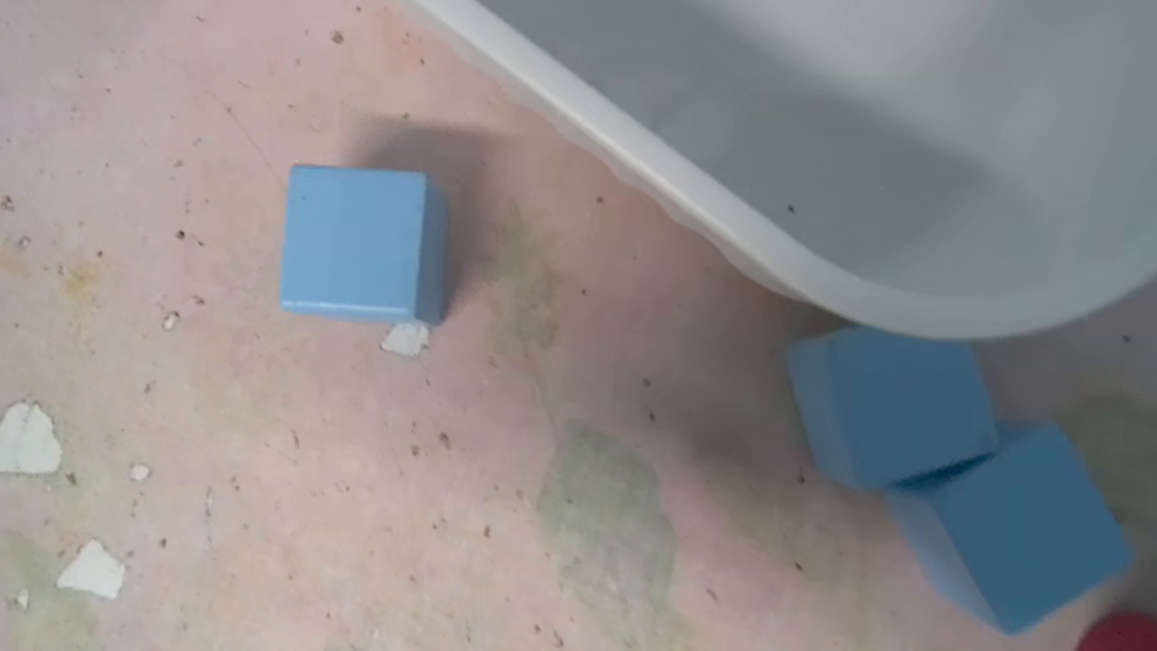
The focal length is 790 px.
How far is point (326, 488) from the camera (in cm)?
19.3
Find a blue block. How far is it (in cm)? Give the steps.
Position in the image: (366, 218)
Opposite edges: (361, 319), (369, 169)
Span in pixels = sqrt((369 - 361)^2 + (319 - 169)^2) = 150 px
Actual span: about 3.0 cm
Depth = focal length * actual span / span in pixels = 790 * 3.0 / 150 = 15.8 cm
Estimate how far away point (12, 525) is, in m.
0.196
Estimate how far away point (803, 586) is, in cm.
18.5
